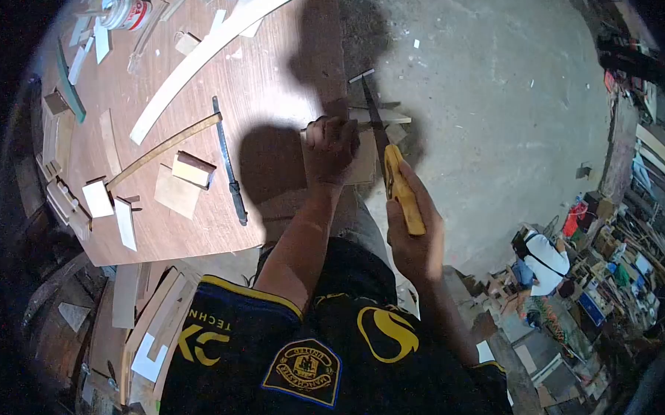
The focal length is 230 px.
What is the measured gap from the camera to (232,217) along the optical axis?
1.752 feet

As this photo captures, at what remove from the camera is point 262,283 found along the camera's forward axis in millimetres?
271

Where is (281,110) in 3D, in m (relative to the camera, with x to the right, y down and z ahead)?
(-0.105, -0.196, 0.423)

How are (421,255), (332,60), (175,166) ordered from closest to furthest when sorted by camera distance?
(421,255), (332,60), (175,166)

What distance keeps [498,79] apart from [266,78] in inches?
59.64

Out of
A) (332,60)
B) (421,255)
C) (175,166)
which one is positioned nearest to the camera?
(421,255)

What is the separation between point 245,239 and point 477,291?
272.4 cm

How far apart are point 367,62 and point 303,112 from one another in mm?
825

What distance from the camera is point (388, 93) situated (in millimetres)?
1079

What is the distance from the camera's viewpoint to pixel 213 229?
549mm

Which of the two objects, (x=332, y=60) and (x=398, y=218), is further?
(x=332, y=60)

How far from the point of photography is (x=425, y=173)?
1371 millimetres

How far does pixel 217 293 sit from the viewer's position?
0.216 meters

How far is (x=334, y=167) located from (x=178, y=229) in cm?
48.0

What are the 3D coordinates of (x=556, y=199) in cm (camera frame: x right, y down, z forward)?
(269.9, -13.1, 175.5)

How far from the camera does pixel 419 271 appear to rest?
0.810 ft

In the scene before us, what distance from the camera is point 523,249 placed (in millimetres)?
1703

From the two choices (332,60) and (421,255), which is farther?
(332,60)

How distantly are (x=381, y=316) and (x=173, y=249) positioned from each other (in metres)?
0.650

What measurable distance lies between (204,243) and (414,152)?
119.4 centimetres

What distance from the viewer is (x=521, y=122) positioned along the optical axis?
4.042ft

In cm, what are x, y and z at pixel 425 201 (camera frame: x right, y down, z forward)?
(11.1, -0.7, 25.9)
